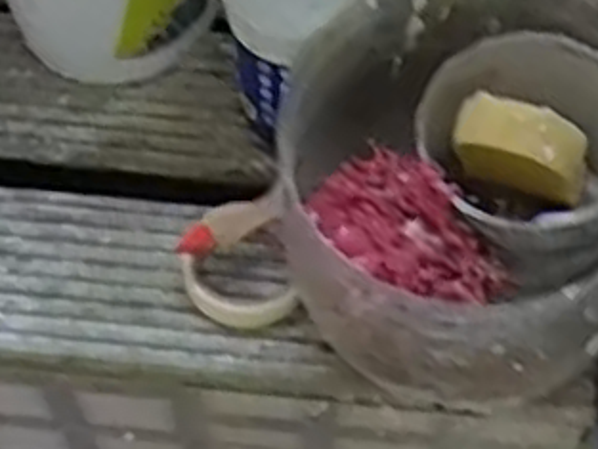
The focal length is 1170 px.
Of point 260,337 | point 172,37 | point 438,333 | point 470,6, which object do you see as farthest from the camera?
point 172,37

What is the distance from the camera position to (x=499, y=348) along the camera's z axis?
709 mm

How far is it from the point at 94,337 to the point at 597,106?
39.9 centimetres

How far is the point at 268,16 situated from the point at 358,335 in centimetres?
24.2

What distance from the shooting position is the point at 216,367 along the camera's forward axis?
853mm

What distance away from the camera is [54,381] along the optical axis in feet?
2.911

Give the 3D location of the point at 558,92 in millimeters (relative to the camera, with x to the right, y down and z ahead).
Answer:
(181, -92, 811)

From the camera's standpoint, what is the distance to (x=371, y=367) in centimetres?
74.4

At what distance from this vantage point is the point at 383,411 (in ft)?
2.864

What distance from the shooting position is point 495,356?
716 millimetres

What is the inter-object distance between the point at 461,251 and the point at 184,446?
0.377 m

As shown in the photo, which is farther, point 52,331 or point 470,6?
point 52,331

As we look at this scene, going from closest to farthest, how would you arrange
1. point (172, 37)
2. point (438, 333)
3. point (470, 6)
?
point (438, 333) → point (470, 6) → point (172, 37)

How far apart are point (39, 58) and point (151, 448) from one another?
0.344 metres

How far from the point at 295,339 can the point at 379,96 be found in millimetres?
188

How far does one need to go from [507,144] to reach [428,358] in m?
0.140

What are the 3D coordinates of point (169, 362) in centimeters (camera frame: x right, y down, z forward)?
(-9.5, 10.0, 86.3)

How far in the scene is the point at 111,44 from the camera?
2.984 ft

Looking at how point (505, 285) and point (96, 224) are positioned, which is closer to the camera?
point (505, 285)

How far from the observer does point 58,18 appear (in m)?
0.866

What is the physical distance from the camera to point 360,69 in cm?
81.2

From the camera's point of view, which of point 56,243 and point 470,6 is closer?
point 470,6

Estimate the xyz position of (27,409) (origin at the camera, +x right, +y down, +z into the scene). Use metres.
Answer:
(-0.217, 0.148, 0.947)
